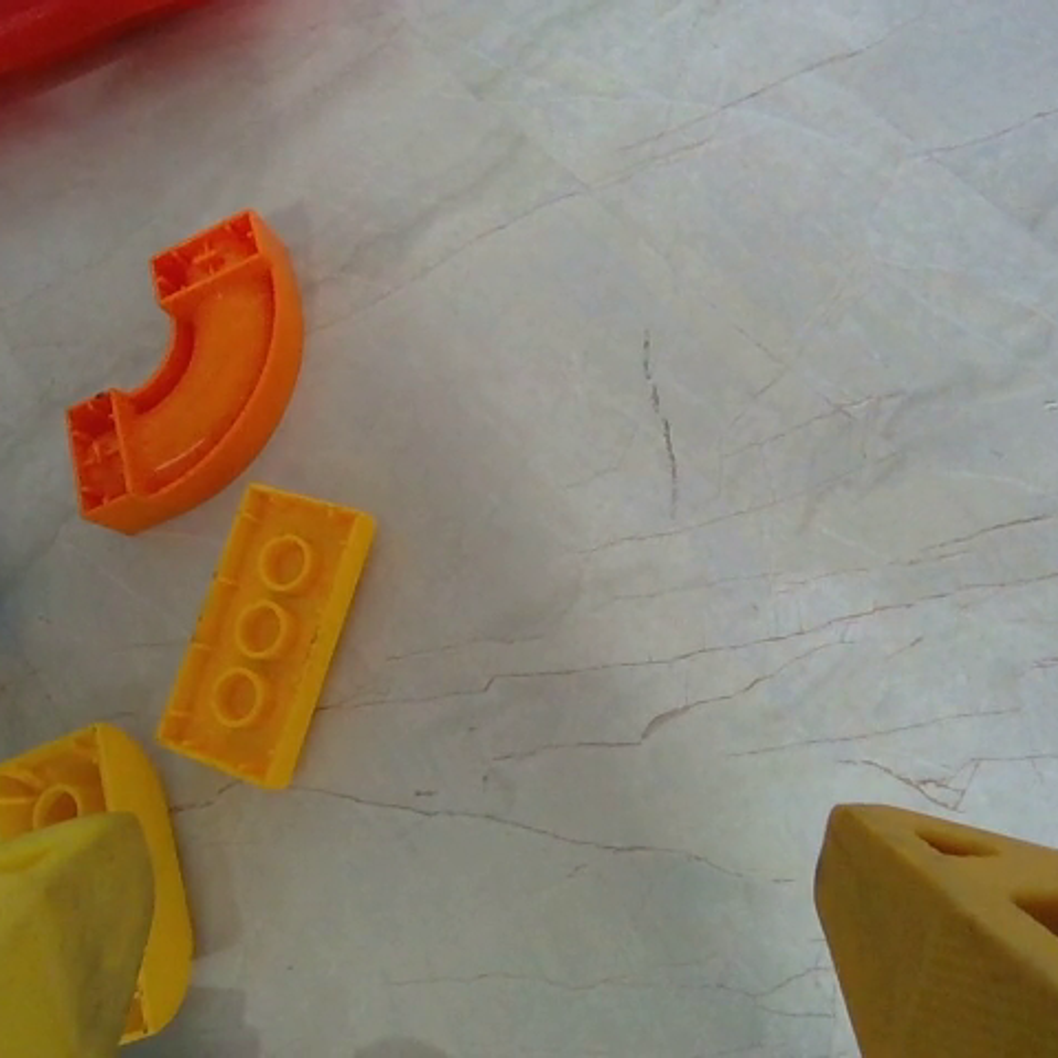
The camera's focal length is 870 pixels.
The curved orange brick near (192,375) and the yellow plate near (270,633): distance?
71 millimetres

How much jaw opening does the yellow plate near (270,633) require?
34 millimetres

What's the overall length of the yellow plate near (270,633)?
64 millimetres

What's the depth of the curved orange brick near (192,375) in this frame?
221 millimetres

